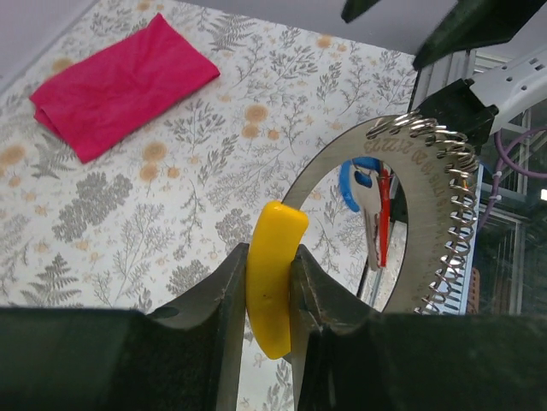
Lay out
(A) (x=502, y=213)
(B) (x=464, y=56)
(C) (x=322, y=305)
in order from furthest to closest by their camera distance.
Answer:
(B) (x=464, y=56) > (A) (x=502, y=213) > (C) (x=322, y=305)

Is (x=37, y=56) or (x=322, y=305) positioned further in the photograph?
(x=37, y=56)

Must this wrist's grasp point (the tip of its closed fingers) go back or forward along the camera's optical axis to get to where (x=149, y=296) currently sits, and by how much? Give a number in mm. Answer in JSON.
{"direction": "forward", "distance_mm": 284}

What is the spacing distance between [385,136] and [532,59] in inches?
15.28

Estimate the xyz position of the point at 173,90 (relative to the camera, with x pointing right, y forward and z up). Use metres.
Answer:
(-0.178, 0.580, 0.209)

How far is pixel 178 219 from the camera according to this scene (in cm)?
48.4

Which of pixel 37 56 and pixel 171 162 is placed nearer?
pixel 171 162

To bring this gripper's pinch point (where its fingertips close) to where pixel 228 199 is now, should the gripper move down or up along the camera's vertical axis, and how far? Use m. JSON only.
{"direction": "up", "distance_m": 0.035}

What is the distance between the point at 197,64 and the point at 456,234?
1.937ft

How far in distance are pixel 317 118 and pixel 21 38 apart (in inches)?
23.31

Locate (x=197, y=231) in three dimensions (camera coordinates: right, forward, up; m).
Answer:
(-0.112, 0.475, -0.031)

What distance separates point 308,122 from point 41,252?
1.475ft

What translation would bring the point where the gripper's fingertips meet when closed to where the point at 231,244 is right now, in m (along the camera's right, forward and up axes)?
(-0.058, 0.316, -0.029)

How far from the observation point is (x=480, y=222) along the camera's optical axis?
475 millimetres

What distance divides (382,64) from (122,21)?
0.547 m

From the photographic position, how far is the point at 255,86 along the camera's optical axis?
0.604 meters

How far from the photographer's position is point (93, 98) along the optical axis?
56.4cm

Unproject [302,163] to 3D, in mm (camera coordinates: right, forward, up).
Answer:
(43, 525, 72)

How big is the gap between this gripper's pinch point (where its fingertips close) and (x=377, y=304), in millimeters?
325

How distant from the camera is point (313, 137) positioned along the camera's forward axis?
0.549 meters

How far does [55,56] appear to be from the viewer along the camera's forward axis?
651mm

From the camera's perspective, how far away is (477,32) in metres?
0.151

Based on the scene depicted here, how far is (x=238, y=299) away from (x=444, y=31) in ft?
0.392

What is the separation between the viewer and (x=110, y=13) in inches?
28.06

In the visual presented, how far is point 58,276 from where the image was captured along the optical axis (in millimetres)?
448

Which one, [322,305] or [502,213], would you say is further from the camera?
[502,213]

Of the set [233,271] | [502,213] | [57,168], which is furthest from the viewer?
[57,168]
